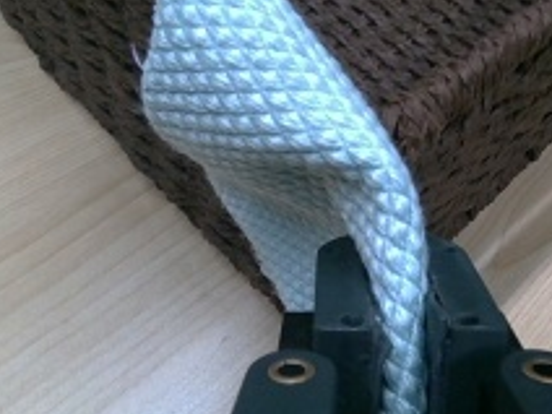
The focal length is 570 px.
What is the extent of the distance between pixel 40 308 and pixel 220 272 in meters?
0.067

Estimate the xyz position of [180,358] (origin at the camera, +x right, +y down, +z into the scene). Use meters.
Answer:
(-0.034, 0.055, 0.204)

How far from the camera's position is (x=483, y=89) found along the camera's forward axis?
5.56 inches

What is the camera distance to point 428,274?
3.45 inches

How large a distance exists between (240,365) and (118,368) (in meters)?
0.043

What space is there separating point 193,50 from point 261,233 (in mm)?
52

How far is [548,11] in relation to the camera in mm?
151

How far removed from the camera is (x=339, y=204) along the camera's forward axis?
0.306ft

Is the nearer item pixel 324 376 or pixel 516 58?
pixel 324 376

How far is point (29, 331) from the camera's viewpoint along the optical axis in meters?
0.210

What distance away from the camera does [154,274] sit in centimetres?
22.1

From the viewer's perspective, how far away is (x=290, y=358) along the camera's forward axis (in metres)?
0.073

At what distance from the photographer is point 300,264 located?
12.9cm

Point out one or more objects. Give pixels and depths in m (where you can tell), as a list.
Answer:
- cloth (285, 108): 0.091 m
- basket wall (506, 16)

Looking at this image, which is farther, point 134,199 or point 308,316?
point 134,199

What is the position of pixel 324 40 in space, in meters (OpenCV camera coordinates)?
(0.024, -0.079, 0.275)

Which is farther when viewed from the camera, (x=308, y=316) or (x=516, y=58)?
(x=516, y=58)

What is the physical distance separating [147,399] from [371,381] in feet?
0.457
